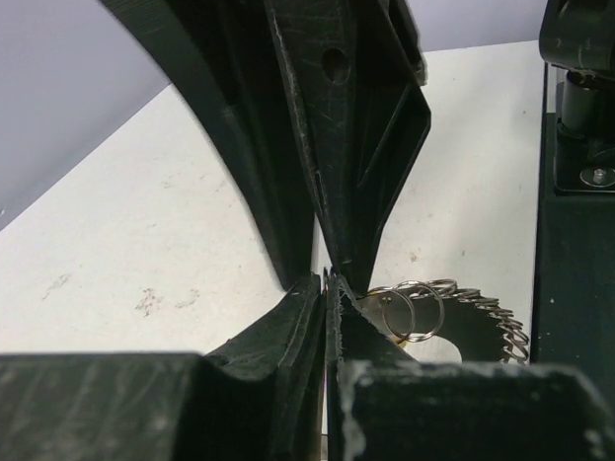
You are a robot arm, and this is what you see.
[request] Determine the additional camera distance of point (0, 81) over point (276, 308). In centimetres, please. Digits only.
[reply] 56.6
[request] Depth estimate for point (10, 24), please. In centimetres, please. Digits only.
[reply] 67.7
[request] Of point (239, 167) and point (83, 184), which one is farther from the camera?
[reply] point (83, 184)
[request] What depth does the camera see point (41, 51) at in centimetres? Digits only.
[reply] 72.1
